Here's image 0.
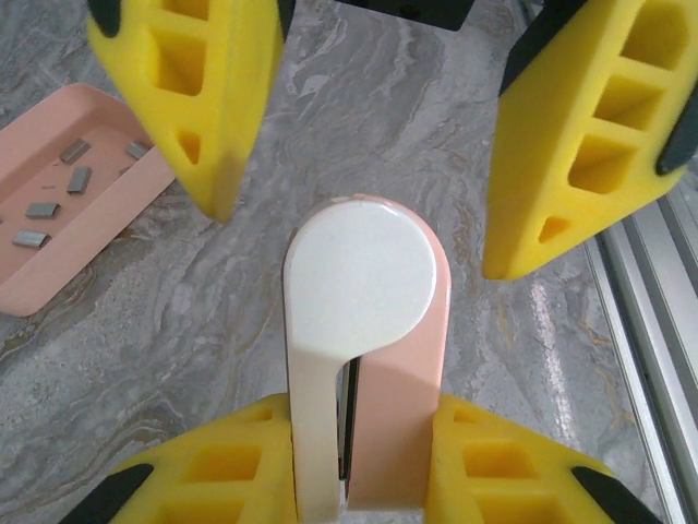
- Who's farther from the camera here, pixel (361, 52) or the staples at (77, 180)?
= pixel (361, 52)
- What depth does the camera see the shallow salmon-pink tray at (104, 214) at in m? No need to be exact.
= 0.31
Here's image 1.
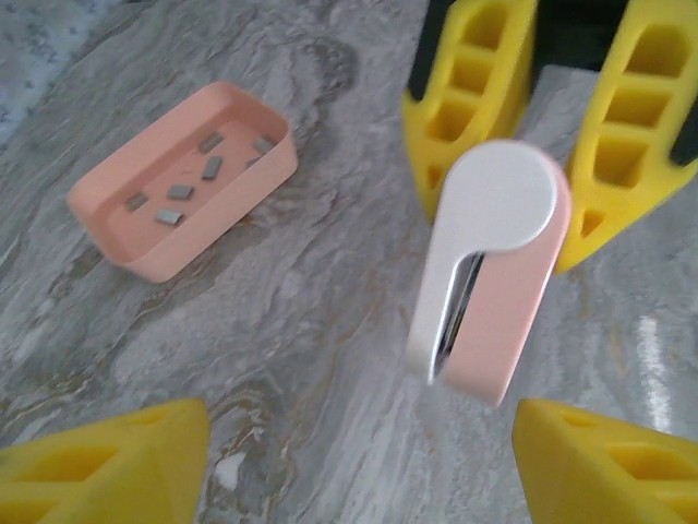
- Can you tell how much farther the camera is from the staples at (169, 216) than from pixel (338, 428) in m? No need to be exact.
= 0.12
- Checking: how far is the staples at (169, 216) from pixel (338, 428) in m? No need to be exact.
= 0.24
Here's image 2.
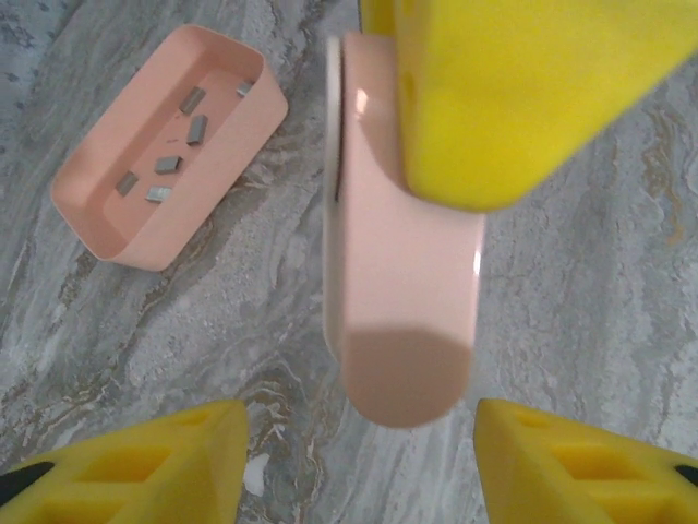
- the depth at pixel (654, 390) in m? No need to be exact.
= 0.18
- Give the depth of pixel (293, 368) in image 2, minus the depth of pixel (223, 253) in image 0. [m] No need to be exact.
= -0.07
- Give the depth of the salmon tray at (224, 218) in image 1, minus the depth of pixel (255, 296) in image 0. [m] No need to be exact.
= 0.05
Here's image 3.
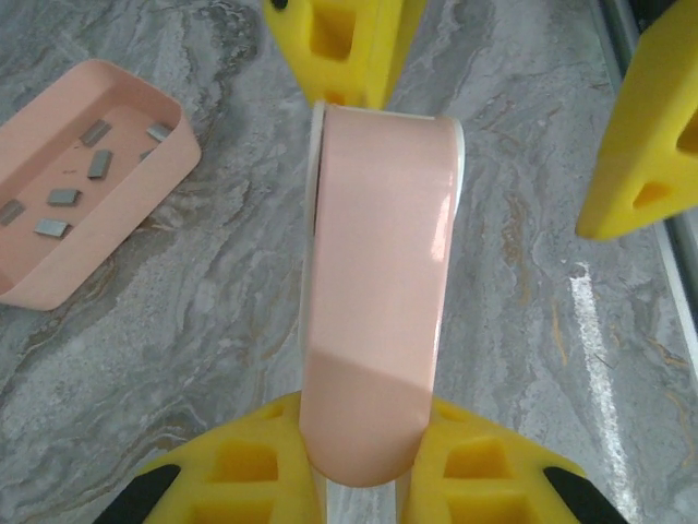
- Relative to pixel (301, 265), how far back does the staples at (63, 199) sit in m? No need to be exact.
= 0.04
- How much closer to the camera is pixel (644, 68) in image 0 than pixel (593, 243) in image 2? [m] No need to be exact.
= 0.14
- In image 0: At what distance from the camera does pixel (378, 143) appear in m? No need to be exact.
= 0.36
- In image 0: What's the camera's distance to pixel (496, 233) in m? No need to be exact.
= 0.10
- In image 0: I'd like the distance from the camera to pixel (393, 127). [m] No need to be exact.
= 0.37
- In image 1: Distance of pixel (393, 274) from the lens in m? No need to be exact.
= 0.32
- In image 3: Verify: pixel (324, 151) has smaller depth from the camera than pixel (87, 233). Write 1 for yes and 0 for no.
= 1
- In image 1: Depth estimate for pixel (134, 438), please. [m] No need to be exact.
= 0.07
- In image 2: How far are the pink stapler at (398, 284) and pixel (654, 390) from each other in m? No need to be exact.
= 0.17
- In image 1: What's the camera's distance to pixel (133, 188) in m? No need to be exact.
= 0.41
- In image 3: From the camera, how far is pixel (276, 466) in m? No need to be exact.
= 0.07
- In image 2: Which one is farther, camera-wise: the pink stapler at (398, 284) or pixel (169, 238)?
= pixel (169, 238)
